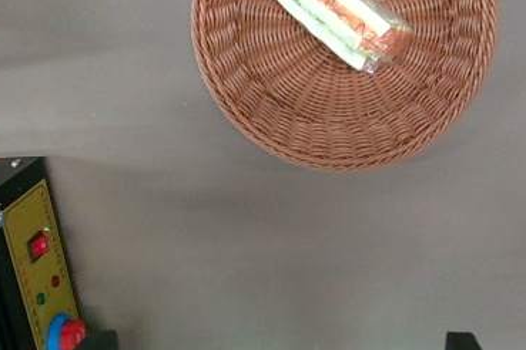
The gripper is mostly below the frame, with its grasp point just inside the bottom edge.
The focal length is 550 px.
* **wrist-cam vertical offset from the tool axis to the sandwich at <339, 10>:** 0.13 m up
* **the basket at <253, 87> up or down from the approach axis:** up
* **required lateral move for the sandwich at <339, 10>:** right
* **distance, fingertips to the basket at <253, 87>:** 0.45 m
